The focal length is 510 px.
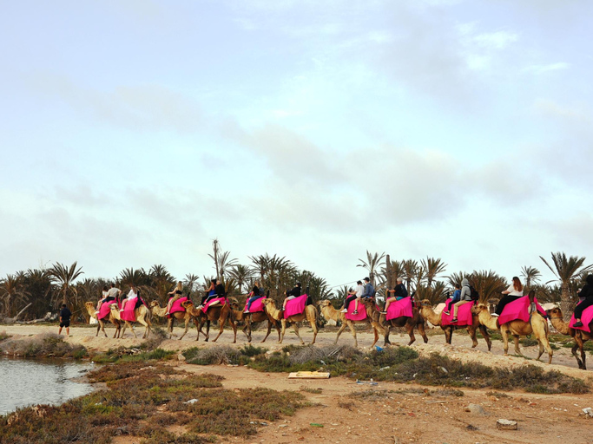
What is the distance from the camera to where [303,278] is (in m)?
39.3

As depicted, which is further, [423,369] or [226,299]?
[226,299]

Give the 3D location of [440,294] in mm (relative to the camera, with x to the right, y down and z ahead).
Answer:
(9125, 4603, 32568)

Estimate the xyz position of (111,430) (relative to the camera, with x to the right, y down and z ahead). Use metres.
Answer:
(-2.83, 3.20, 7.89)

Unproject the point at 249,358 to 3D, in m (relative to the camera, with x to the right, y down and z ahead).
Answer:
(-1.58, 4.61, 17.35)

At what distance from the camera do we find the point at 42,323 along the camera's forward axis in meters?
39.3

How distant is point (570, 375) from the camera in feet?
39.6

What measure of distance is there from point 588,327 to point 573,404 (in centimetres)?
346

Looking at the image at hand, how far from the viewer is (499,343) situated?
20696 mm

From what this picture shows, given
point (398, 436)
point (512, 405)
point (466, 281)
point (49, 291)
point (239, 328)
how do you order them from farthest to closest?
point (49, 291) → point (239, 328) → point (466, 281) → point (512, 405) → point (398, 436)

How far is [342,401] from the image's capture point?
1018 centimetres

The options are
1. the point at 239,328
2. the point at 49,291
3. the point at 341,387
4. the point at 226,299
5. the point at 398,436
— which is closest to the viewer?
the point at 398,436

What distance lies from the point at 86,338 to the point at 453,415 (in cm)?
1941

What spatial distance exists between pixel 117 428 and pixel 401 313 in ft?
34.8

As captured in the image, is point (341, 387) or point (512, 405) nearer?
point (512, 405)

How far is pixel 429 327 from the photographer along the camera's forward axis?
29.2 meters

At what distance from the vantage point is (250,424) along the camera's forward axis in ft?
27.6

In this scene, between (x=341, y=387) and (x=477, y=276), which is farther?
(x=477, y=276)

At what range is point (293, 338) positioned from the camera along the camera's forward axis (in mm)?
22983

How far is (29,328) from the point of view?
1286 inches

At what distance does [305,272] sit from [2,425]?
32.5 m

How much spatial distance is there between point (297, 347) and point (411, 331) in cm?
379

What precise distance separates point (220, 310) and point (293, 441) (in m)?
13.8
